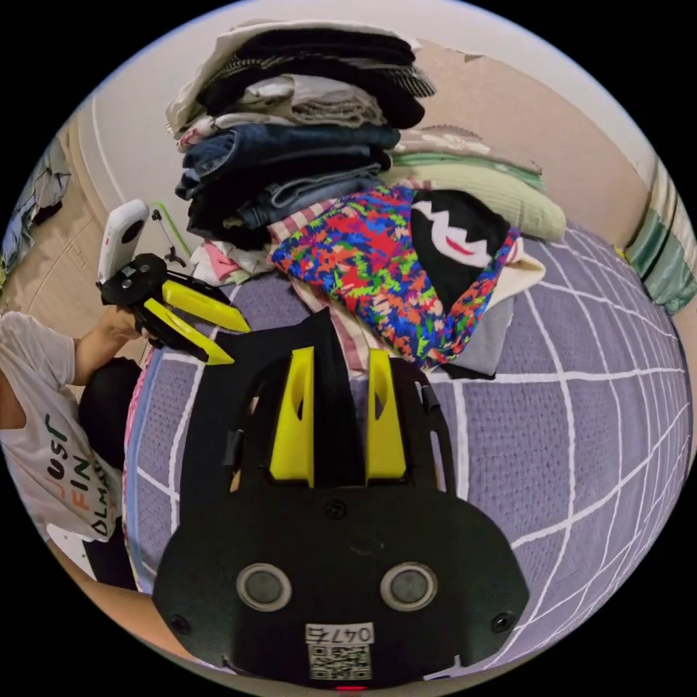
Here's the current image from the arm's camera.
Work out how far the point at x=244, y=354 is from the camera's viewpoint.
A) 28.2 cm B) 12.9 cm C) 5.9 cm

A)

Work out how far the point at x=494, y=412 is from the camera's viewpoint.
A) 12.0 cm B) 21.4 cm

B)

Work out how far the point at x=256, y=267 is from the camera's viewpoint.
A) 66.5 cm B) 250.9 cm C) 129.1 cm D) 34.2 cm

D)

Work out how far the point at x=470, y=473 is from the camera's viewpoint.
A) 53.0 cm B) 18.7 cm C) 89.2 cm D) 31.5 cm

B)

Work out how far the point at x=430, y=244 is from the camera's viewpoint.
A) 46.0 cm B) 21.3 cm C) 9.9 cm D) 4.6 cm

B)

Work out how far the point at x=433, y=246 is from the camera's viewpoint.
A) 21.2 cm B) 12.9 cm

A)

